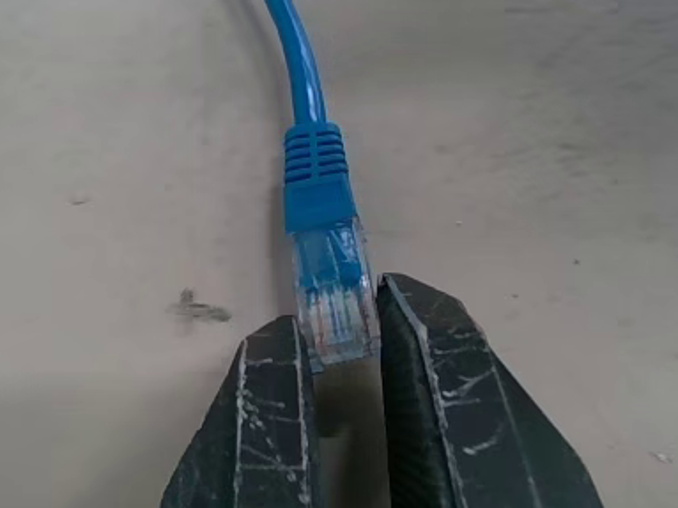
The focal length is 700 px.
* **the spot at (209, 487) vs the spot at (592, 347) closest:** The spot at (209, 487).
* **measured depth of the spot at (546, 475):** 6.4 cm.
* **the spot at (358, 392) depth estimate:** 9.7 cm.
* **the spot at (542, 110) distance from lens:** 12.9 cm.
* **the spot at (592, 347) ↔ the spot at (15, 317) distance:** 8.6 cm.
